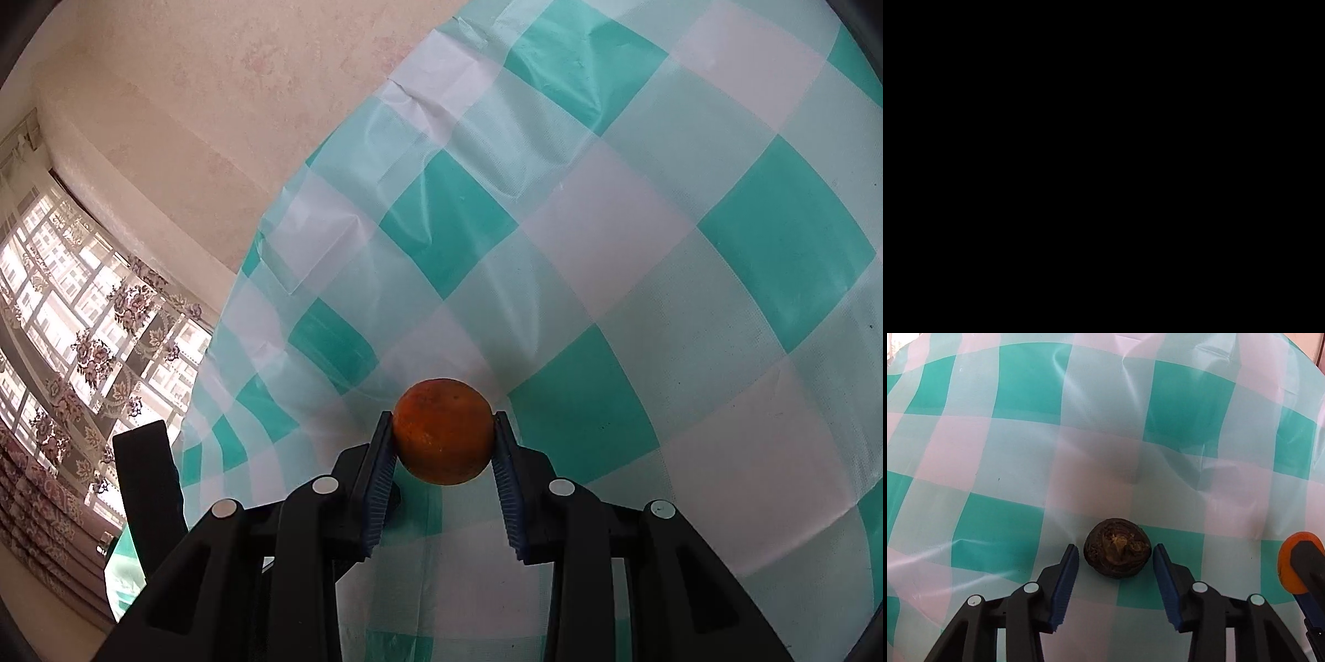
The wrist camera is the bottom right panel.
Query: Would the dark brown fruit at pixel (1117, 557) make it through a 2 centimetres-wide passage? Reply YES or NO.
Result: NO.
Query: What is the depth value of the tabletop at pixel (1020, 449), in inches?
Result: Somewhere near 4.8 inches.
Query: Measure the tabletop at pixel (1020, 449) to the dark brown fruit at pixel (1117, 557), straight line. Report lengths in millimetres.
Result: My estimate is 94 millimetres.
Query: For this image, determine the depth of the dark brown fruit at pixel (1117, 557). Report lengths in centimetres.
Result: Roughly 10.7 centimetres.
